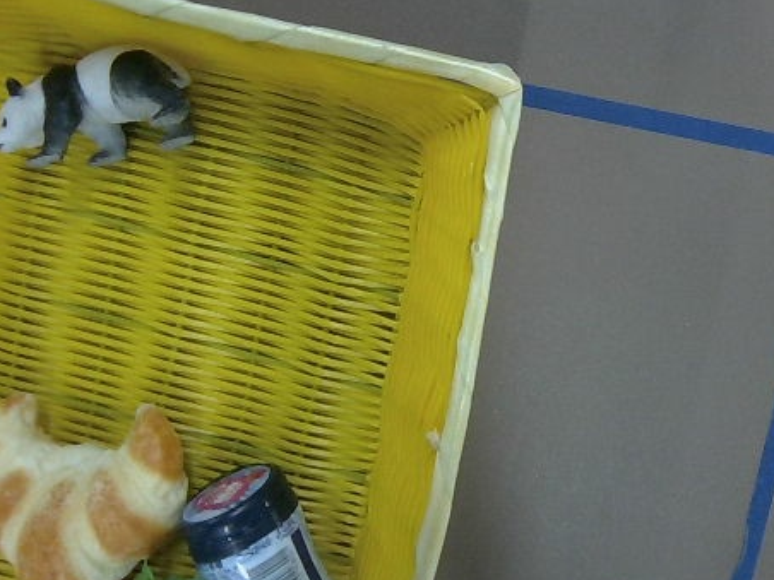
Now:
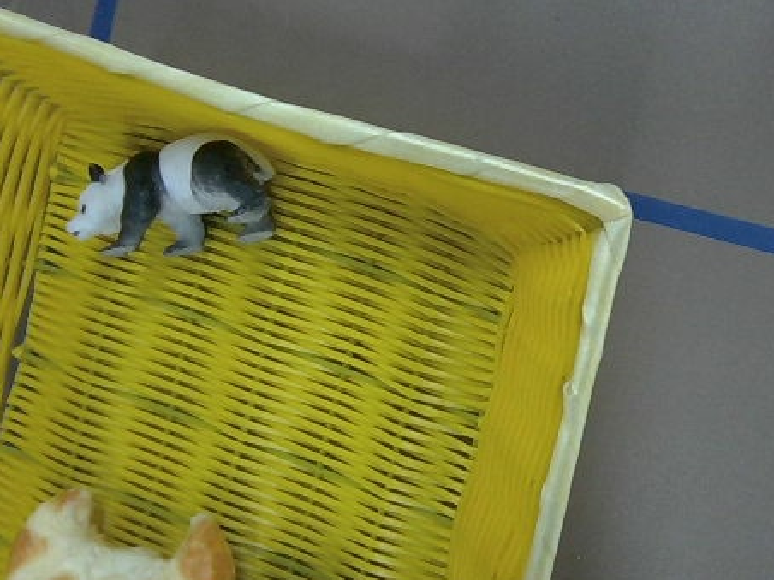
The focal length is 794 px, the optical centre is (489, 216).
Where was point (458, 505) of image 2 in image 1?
[385, 374]
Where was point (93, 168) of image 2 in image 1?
[10, 83]
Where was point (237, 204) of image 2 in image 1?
[158, 107]
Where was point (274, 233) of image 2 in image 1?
[195, 139]
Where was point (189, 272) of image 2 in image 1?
[113, 183]
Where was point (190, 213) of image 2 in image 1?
[111, 122]
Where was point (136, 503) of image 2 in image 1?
[79, 405]
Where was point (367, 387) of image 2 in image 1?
[294, 276]
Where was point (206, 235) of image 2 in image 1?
[127, 145]
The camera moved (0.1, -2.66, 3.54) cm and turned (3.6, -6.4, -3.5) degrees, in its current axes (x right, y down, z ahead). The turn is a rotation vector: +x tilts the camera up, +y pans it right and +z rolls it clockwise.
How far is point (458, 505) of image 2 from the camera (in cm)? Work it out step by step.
In image 1: (385, 374)
Lens distortion: small
Corrected for the turn = (385, 374) rotated by (-3.6, 6.4, 3.5) degrees = (462, 421)
Disparity in y = 421 - 505 = -84 px
Pixels from centre = 421 - 216 = 205 px
Depth = (focal length * move down - pixels from centre * move ahead) / disparity = (794 * (-2.66) - 205 * 3.54) / (-84) = (-2112.04 - 725.7) / (-84) = -2837.74 / (-84) = 33.8 cm
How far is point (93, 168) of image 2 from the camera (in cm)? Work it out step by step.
In image 1: (10, 83)
Lens distortion: small
Corrected for the turn = (10, 83) rotated by (-3.6, 6.4, 3.5) degrees = (134, 115)
Disparity in y = 115 - 168 = -53 px
Pixels from centre = 115 - 216 = -101 px
Depth = (focal length * move down - pixels from centre * move ahead) / disparity = (794 * (-2.66) - (-101) * 3.54) / (-53) = (-2112.04 - (-357.54)) / (-53) = -1754.5 / (-53) = 33.1 cm
